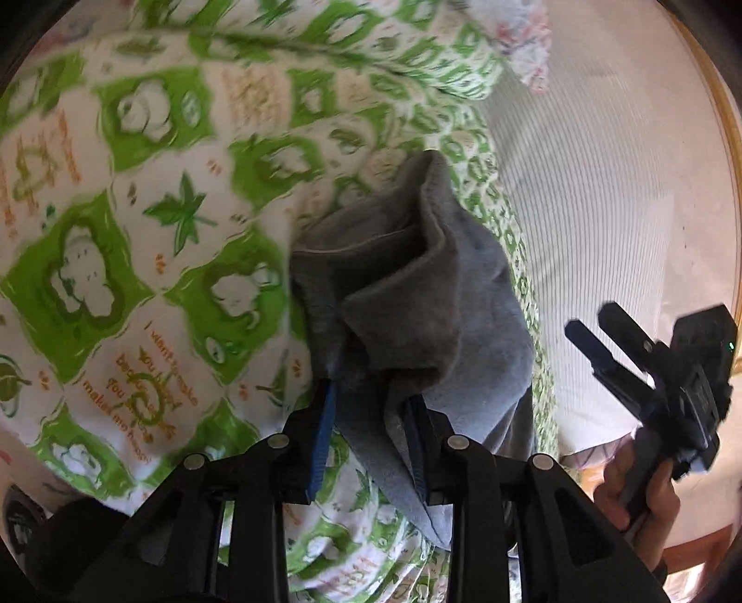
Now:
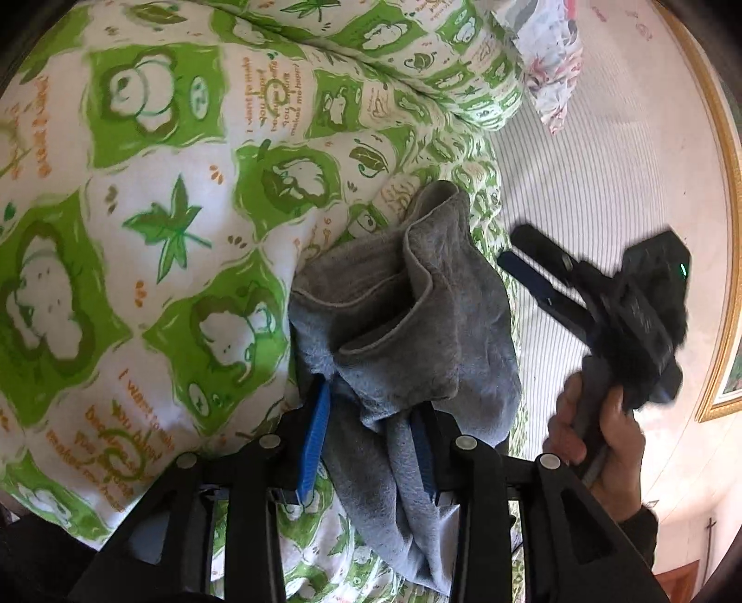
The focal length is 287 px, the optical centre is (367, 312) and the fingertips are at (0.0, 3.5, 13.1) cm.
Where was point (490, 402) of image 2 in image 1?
[499, 357]
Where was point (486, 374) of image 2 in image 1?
[492, 328]
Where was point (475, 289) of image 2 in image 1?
[469, 247]
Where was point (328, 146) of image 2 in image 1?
[308, 132]
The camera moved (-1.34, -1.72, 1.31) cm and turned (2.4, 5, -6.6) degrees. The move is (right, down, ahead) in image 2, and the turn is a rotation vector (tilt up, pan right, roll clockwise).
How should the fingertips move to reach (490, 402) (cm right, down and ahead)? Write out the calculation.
In image 1: (499, 357)
Lens distortion: too large to triangulate
Depth ~ 14.9 cm
Right of the camera ~ 7.1 cm
Down from the camera ~ 5.2 cm
From the fingertips = (right, down, depth) - fingertips = (7.1, 5.2, 14.9) - (0.0, 3.5, 13.1) = (7.1, 1.7, 1.8) cm
Between the fingers? no
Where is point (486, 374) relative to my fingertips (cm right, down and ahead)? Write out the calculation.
In image 1: (492, 328)
Lens distortion: too large to triangulate
Depth ~ 15.4 cm
Right of the camera ~ 6.9 cm
Down from the camera ~ 3.6 cm
From the fingertips = (right, down, depth) - fingertips = (6.9, 3.6, 15.4) - (0.0, 3.5, 13.1) = (6.9, 0.1, 2.3) cm
Between the fingers? no
